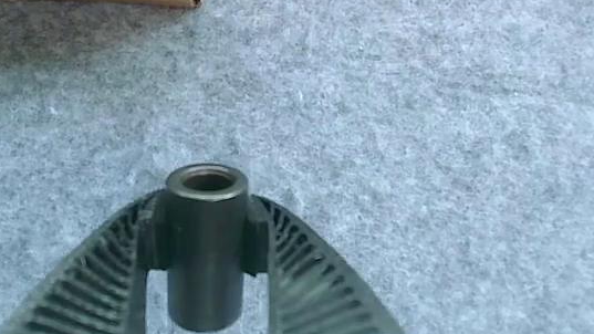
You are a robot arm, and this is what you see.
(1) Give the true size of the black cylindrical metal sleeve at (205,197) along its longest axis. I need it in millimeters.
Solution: 39mm
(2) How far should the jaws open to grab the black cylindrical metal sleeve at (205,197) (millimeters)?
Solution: 16mm
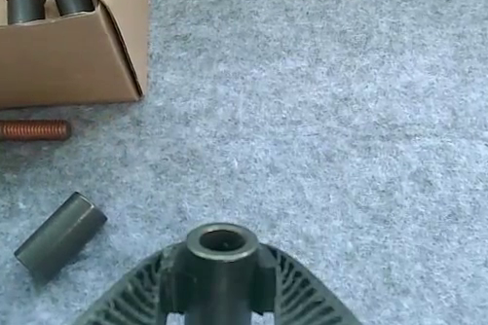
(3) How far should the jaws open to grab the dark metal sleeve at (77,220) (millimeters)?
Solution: 18mm
